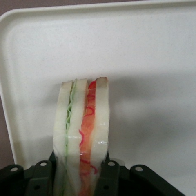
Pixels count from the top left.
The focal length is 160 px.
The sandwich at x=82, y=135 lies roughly 2.0 inches from the fingertips.
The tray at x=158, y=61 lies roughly 5.0 inches from the fingertips.
